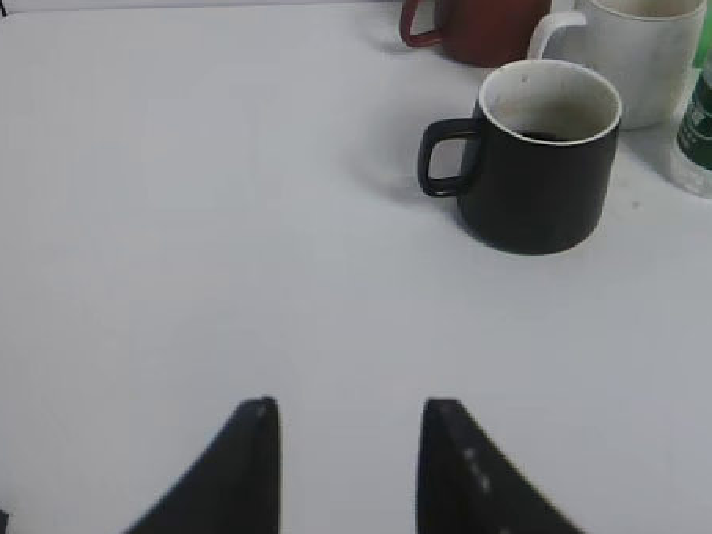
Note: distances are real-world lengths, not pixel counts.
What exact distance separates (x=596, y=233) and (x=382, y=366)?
0.168 m

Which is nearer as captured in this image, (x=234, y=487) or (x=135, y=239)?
(x=234, y=487)

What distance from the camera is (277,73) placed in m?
0.604

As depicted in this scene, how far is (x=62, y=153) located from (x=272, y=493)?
0.488 m

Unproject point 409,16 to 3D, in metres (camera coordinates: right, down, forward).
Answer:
(0.040, -0.190, 0.584)

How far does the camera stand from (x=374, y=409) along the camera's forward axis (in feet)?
1.312

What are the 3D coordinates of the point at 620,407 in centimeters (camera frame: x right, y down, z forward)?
(13.4, 7.1, 40.1)

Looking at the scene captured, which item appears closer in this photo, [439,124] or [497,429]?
[497,429]

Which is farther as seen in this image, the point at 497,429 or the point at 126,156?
the point at 126,156

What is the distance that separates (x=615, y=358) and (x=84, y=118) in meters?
0.401

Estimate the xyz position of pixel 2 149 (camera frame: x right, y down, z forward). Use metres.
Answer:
(-0.251, -0.083, 0.542)

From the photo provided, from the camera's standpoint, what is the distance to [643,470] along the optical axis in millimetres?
379

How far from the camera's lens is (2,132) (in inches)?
21.81

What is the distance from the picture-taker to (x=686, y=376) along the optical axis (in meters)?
0.414

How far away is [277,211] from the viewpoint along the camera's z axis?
1.638 feet

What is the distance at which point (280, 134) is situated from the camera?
55.3 cm

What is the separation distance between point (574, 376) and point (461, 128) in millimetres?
150

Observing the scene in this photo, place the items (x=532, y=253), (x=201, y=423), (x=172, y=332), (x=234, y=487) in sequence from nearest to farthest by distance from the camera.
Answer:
(x=234, y=487)
(x=201, y=423)
(x=172, y=332)
(x=532, y=253)

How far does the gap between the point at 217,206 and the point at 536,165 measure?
0.670ft

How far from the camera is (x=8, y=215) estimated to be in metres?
0.496

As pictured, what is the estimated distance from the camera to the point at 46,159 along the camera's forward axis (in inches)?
21.00

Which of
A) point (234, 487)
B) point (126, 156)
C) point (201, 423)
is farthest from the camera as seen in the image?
point (126, 156)

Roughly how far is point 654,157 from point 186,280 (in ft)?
1.060
